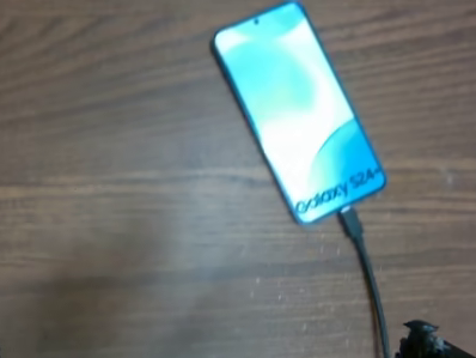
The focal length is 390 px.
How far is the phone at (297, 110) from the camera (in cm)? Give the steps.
True size ~ 7.5 cm
Edges: (254, 132), (342, 89)
Size in the image = sqrt((342 - 254)**2 + (132 - 89)**2) = 98 px
Distance from the camera = focal length * true size / size in the image = 390 * 7.5 / 98 = 29.8 cm
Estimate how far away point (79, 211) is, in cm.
27.9
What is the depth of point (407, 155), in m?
0.299
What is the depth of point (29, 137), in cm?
28.0
